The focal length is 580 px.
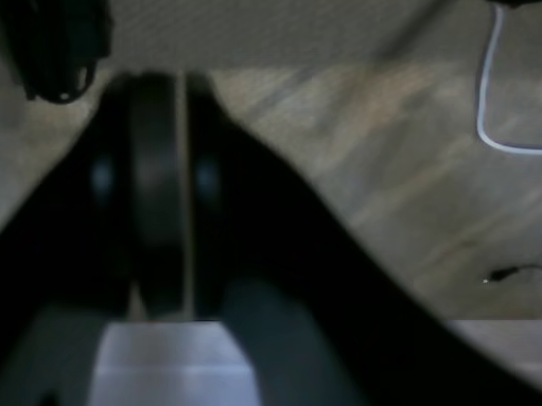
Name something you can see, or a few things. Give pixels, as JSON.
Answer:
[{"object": "white cord", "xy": [484, 95]}]

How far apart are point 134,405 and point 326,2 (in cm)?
76.6

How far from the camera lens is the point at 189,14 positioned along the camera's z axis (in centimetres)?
63.4

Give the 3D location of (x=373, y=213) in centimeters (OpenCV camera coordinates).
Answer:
(15.0, 1.4, 92.0)

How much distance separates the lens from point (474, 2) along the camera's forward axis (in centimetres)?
68.8

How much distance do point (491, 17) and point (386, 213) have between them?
32.7 cm

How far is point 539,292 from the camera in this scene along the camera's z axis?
3.732 ft

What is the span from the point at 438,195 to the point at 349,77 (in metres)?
0.273

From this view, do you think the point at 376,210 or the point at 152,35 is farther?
the point at 376,210

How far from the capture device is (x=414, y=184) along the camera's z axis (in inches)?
35.02

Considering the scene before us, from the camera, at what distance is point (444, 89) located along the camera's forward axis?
2.529 ft

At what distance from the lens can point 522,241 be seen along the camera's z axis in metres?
1.020

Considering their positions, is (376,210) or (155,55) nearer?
(155,55)

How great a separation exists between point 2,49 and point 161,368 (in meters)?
0.664

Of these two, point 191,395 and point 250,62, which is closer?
point 250,62

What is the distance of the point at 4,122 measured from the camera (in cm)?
70.7

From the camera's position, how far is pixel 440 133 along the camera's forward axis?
2.704 feet

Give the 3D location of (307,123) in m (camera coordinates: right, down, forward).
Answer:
(0.044, -0.105, 0.775)
